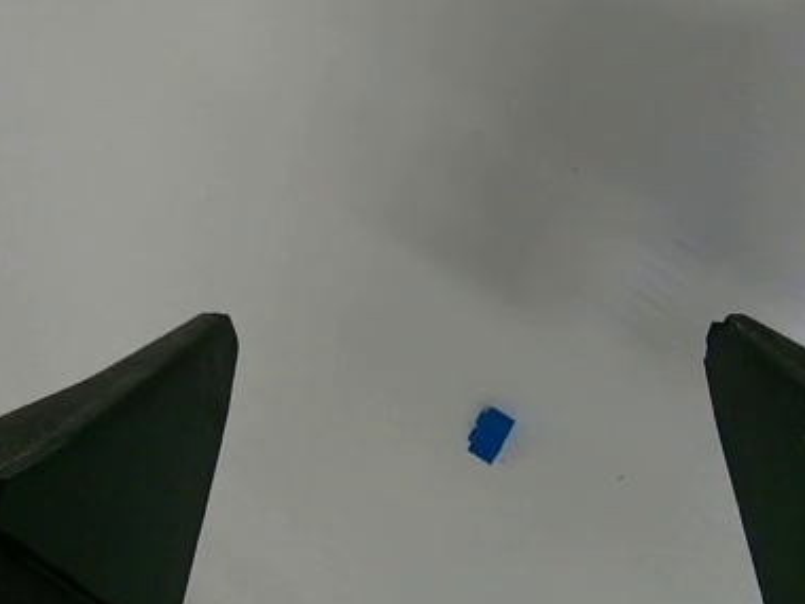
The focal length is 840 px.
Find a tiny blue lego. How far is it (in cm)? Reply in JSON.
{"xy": [494, 424], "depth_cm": 27.8}
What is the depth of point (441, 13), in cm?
24.3
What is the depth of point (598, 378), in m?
0.261
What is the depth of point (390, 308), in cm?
28.4
